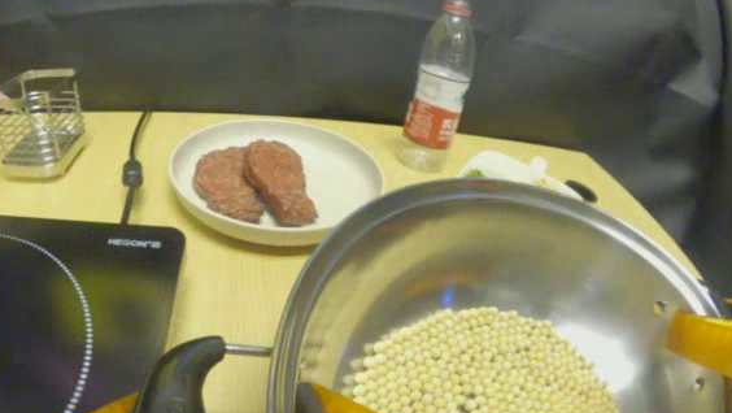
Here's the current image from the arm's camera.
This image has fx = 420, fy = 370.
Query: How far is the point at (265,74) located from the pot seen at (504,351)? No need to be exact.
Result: 489 millimeters
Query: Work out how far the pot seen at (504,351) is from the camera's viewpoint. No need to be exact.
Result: 244 millimeters
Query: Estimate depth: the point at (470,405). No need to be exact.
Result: 206 millimeters
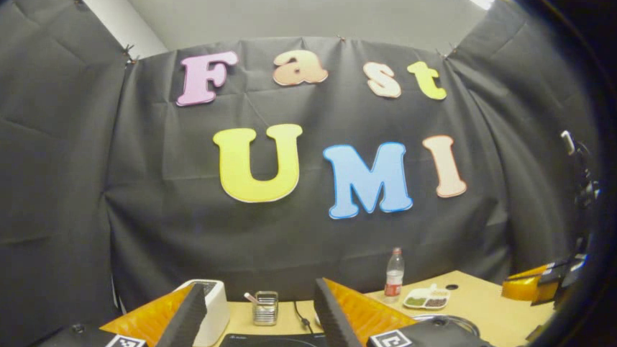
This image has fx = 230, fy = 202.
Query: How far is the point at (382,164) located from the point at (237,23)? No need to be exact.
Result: 2440 millimeters
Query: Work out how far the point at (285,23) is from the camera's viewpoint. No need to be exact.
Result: 2146 millimeters
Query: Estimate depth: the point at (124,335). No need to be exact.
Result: 51 millimeters
